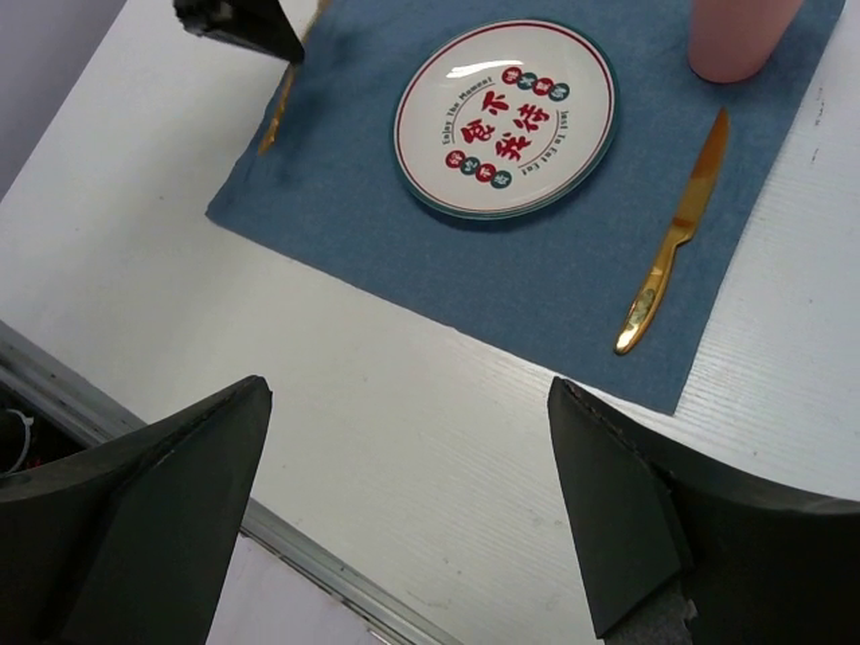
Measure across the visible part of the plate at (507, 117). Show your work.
Physical size ~ 19.5 cm
Edge pixels: (394, 144), (614, 95)
Size in the image = sqrt((614 - 394)**2 + (144 - 95)**2) = 225 px
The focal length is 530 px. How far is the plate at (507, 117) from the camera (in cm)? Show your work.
Distance from the camera = focal length * physical size / size in the image = 530 * 19.5 / 225 = 45.9 cm
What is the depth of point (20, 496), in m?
0.062
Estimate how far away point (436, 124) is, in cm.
48.9
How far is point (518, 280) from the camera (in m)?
0.429
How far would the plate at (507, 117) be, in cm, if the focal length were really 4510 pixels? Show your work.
Distance from the camera = focal length * physical size / size in the image = 4510 * 19.5 / 225 = 390.9 cm
